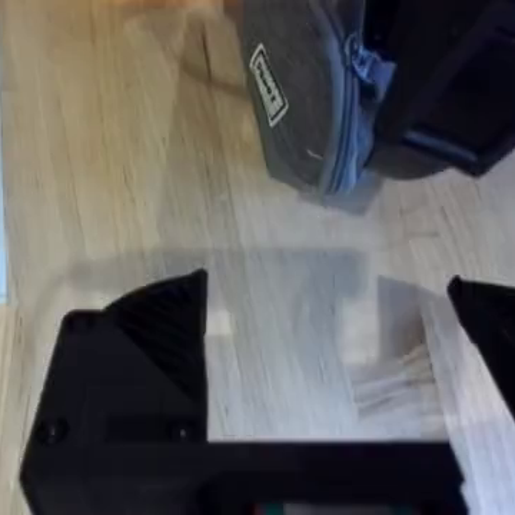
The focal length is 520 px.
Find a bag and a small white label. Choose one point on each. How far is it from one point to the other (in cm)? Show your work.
Bag: at (318, 79), depth ≈ 22.9 cm
Small white label: at (273, 97), depth ≈ 27.0 cm
Gap across the image ≈ 1.5 cm
Depth gap = 27.0 - 22.9 = 4.1 cm
Straight-line distance = √(gap across the image² + depth gap²) = √(1.5² + 4.1²) = 4.4 cm
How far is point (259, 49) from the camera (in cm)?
27.2
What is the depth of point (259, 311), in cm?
30.1
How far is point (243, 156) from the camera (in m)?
0.31
